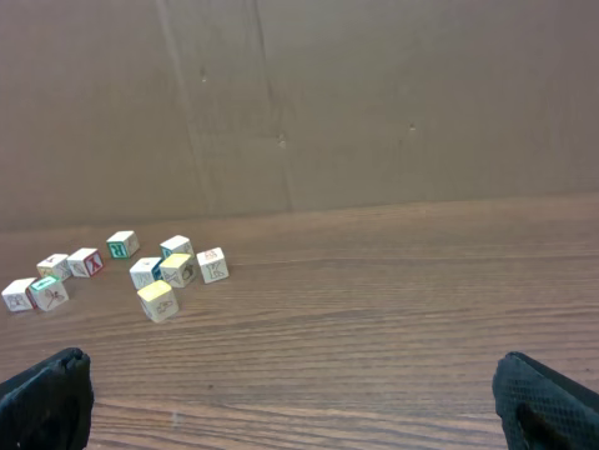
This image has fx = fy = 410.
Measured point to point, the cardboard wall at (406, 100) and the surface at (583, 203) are 272mm apart.
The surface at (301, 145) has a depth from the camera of 612mm.
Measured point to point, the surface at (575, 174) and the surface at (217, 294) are 501mm apart.
